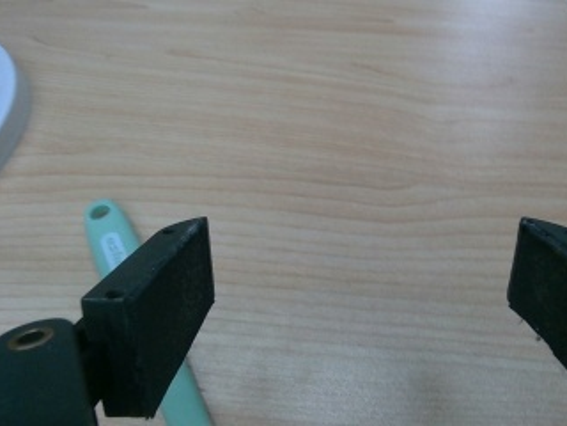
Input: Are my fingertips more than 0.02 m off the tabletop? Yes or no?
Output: yes
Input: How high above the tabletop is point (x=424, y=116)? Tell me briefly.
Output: Point (x=424, y=116) is 0.000 m above the tabletop.
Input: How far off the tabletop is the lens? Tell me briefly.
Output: The camera is 0.137 m above the tabletop.
